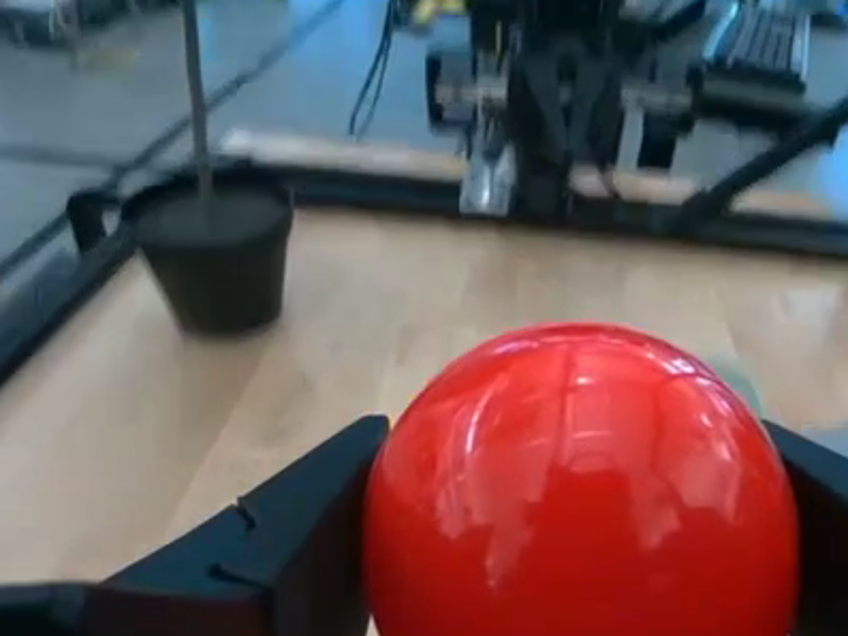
**Tapping the ball on its right edge sends it which way, away from the centre or toward the centre of the image?
1) away from the centre
2) toward the centre**
2) toward the centre

**If a hook dragged the ball horizontally until it reached the nearer side edge of the picture, would it move left or right?
1) left
2) right**
2) right

